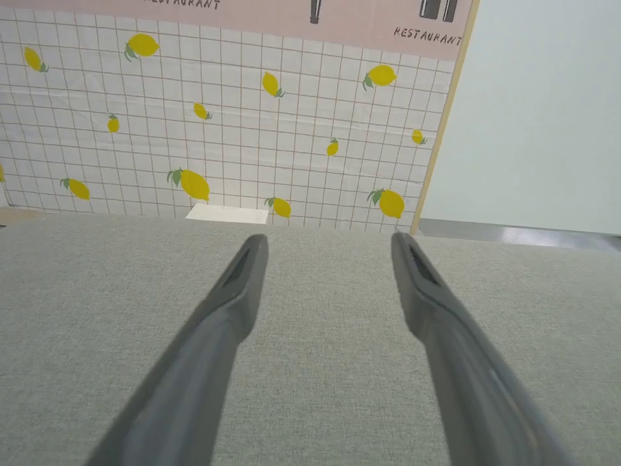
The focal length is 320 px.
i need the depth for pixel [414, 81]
About 32.0 in.
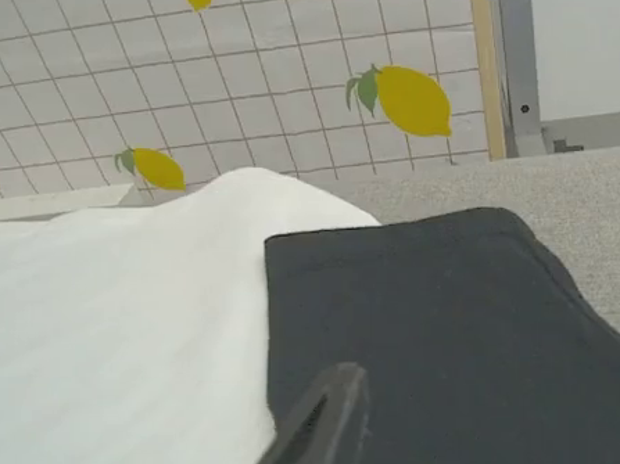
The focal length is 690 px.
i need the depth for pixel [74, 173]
About 38.5 in.
